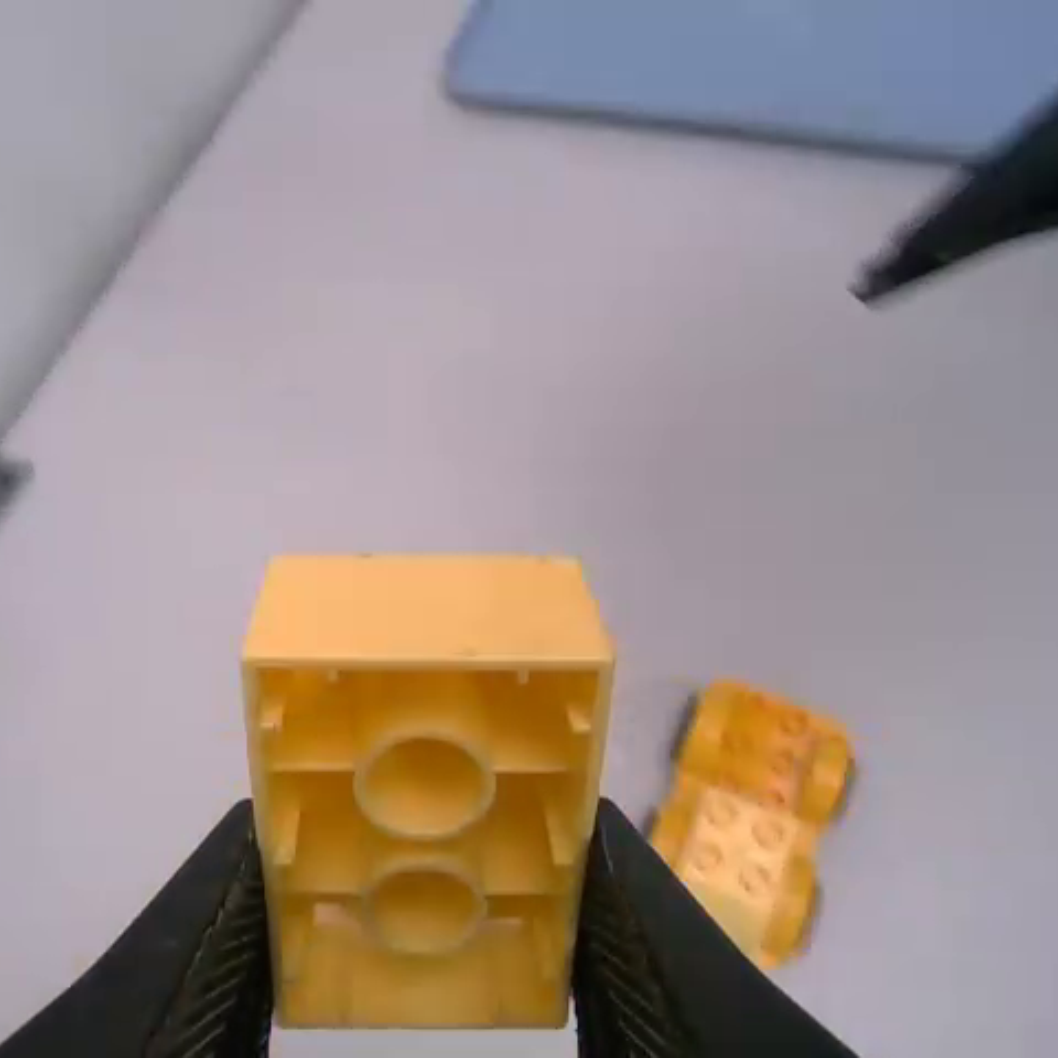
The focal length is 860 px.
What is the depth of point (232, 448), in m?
0.46
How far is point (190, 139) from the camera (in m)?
0.60
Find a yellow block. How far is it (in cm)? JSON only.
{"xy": [424, 613], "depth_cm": 7.9}
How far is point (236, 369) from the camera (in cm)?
48.1
